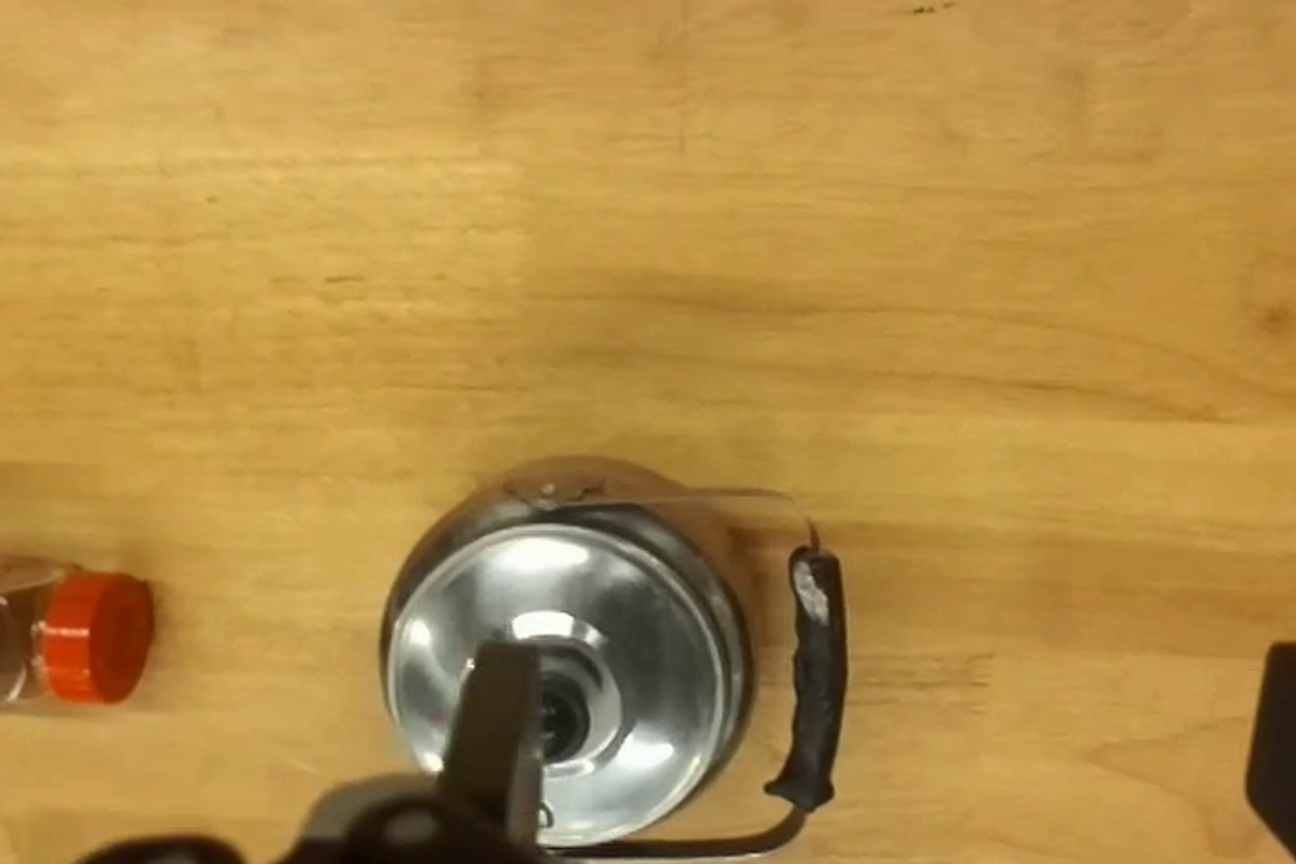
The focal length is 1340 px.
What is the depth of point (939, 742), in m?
0.443
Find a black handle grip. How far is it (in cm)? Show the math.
Pixel: (821, 626)
Endpoints: (799, 808), (826, 552)
Size in the image = √((826 − 799)² + (808 − 552)²) = 257 px
Actual size ≈ 7.5 cm
Distance from the camera = focal length × actual size ÷ size in the image = 1340 × 7.5 ÷ 257 = 39.1 cm
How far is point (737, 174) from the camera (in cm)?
40.3
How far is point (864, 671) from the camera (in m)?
0.439
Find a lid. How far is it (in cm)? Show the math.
Pixel: (555, 586)
Endpoints: (419, 581), (714, 766)
Size in the image = √((714 − 419)² + (766 − 581)²) = 348 px
Actual size ≈ 9.3 cm
Distance from the camera = focal length × actual size ÷ size in the image = 1340 × 9.3 ÷ 348 = 35.8 cm
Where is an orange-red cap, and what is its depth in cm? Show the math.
Pixel: (101, 607)
Endpoints: (89, 703), (103, 573)
Size in the image = √((103 − 89)² + (703 − 573)²) = 131 px
Actual size ≈ 4.2 cm
Distance from the camera = focal length × actual size ÷ size in the image = 1340 × 4.2 ÷ 131 = 43.0 cm
